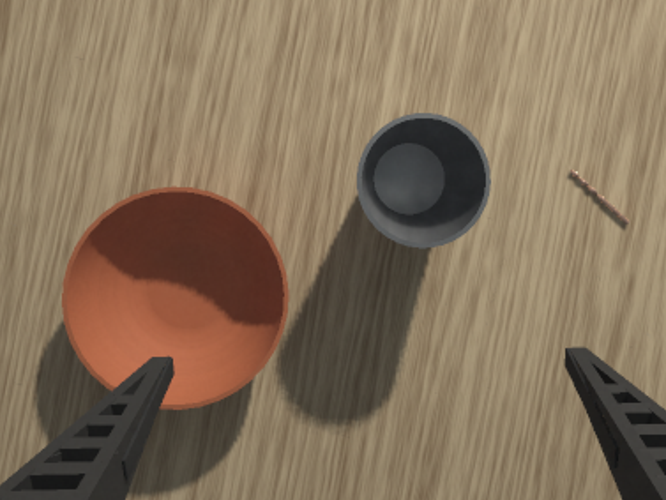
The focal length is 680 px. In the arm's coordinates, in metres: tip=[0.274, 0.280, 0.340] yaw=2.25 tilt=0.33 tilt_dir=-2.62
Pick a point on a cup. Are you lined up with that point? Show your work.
Cup: at (423, 181)
Spot straight below the gripper: (344, 239)
Gap right in the picture ≈ 0.056 m
Gap up in the picture ≈ 0.039 m
Picture right, in the arm's axes = (cos(yaw), sin(yaw)) = (cos(2.25), sin(2.25)) = (-0.628, 0.778)
Picture up, in the arm's axes = (-sin(yaw), cos(yaw)) = (-0.778, -0.628)
Move = gap right × picture right + gap up × picture up = 0.056 × (-0.628, 0.778) + 0.039 × (-0.778, -0.628) = (-0.066, 0.019) m
New position = tip + move = (0.274, 0.280) + (-0.066, 0.019) = (0.208, 0.299) m
Length of the move = √((-0.066)² + 0.019²) = 0.069 m
Lined up (within 0.02 m)? 0.069 ≥ 0.02, so no
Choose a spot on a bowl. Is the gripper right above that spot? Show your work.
Bowl: at (175, 294)
Spot straight below the gripper: (344, 239)
Gap right in the picture ≈ -0.117 m
Gap up in the picture ≈ -0.034 m
Picture right, in the arm's axes = (cos(yaw), sin(yaw)) = (cos(2.25), sin(2.25)) = (-0.628, 0.778)
Picture up, in the arm's axes = (-sin(yaw), cos(yaw)) = (-0.778, -0.628)
Move = gap right × picture right + gap up × picture up = -0.117 × (-0.628, 0.778) + (-0.034) × (-0.778, -0.628) = (0.100, -0.070) m
New position = tip + move = (0.274, 0.280) + (0.100, -0.070) = (0.374, 0.210) m
Length of the move = √(0.100² + (-0.070)²) = 0.122 m
Lined up (within 0.02 m)? 0.122 ≥ 0.02, so no
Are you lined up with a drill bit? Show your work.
Drill bit: at (601, 198)
Spot straight below the gripper: (344, 239)
Gap right in the picture ≈ 0.186 m
Gap up in the picture ≈ 0.025 m
Picture right, in the arm's axes = (cos(yaw), sin(yaw)) = (cos(2.25), sin(2.25)) = (-0.628, 0.778)
Picture up, in the arm's axes = (-sin(yaw), cos(yaw)) = (-0.778, -0.628)
Move = gap right × picture right + gap up × picture up = 0.186 × (-0.628, 0.778) + 0.025 × (-0.778, -0.628) = (-0.136, 0.129) m
New position = tip + move = (0.274, 0.280) + (-0.136, 0.129) = (0.138, 0.409) m
Length of the move = √((-0.136)² + 0.129²) = 0.187 m
Lined up (within 0.02 m)? 0.187 ≥ 0.02, so no
